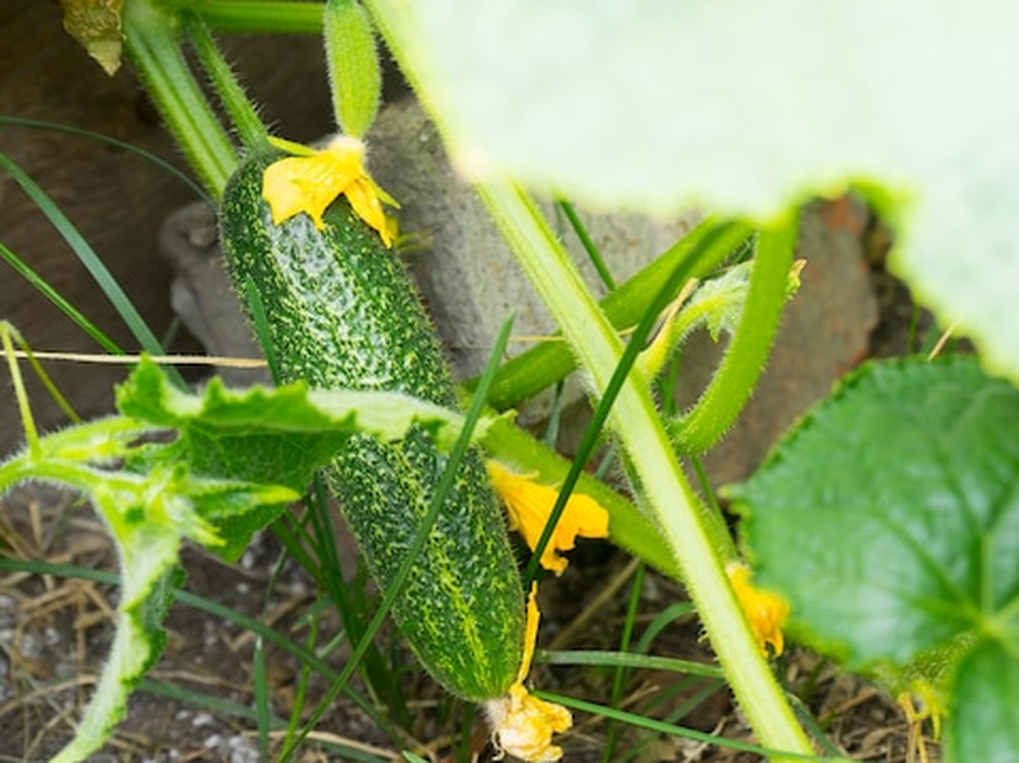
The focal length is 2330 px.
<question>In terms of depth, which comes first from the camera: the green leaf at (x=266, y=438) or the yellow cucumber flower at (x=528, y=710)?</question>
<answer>the green leaf</answer>
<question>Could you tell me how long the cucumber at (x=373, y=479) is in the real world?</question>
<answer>13.3 centimeters</answer>
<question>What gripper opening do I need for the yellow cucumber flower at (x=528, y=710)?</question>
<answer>1.8 centimeters</answer>
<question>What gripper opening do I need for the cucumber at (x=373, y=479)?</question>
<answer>3.4 centimeters</answer>
